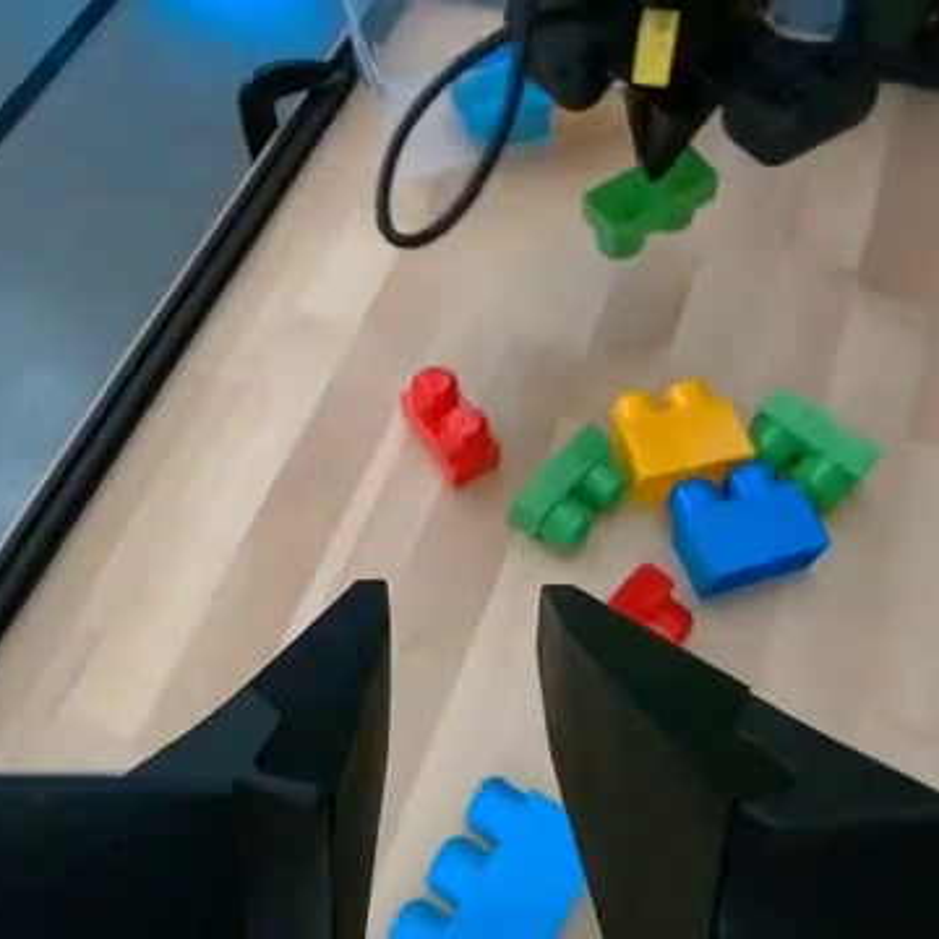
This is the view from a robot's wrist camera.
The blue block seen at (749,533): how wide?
I'd put it at 7.1 cm.
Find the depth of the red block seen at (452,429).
46.6 cm from the camera.
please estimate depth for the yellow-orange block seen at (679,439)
Close to 45.6 cm.
